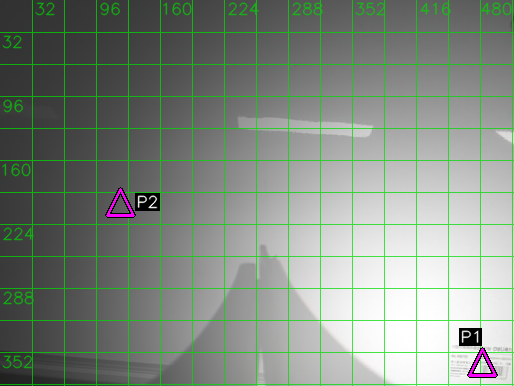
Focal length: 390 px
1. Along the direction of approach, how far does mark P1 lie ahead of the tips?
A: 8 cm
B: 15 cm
B
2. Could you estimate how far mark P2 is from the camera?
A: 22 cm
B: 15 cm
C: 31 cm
C
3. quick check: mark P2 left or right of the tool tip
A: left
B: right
A
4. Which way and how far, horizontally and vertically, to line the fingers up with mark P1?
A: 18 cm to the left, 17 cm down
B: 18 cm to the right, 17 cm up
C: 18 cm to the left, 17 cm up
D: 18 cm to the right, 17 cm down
D
